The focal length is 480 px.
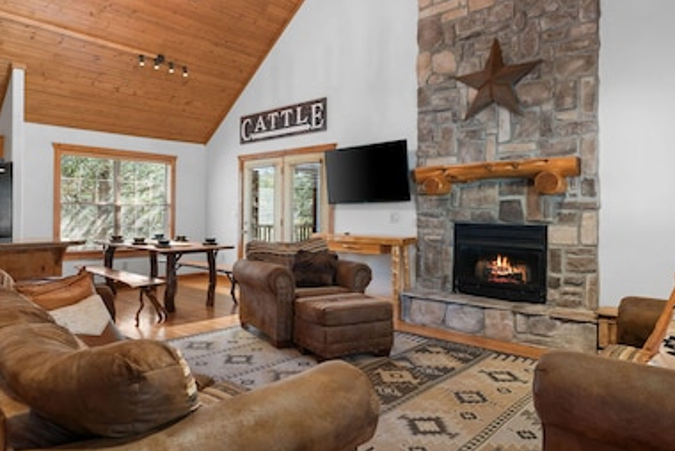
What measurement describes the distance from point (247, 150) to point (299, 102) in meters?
1.32

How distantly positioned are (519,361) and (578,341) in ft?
2.14

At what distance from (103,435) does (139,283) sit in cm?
374

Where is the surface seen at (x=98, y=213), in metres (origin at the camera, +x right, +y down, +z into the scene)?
(-3.80, -0.19, 7.19)

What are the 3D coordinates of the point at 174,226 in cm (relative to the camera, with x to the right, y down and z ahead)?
(-280, 0, 789)

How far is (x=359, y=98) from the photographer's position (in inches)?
241

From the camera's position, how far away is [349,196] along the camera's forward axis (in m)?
6.02

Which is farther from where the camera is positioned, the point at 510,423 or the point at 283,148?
the point at 283,148

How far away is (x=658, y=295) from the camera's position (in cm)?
426

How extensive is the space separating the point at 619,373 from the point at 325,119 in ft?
17.4

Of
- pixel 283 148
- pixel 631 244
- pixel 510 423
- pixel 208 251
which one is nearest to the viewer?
pixel 510 423

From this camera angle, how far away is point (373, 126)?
5958 millimetres

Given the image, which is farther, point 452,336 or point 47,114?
point 47,114

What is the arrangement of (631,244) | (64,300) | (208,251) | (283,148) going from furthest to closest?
(283,148)
(208,251)
(631,244)
(64,300)

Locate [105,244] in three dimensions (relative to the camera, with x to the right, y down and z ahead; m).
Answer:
(-2.99, 0.23, 5.86)

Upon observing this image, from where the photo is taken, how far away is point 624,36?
14.1 ft

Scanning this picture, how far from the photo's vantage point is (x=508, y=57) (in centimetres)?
486

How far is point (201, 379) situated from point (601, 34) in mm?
4397

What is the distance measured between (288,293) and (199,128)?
16.3 feet

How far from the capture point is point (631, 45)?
4.27 metres

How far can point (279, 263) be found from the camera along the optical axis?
428cm

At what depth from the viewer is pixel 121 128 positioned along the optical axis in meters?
7.09
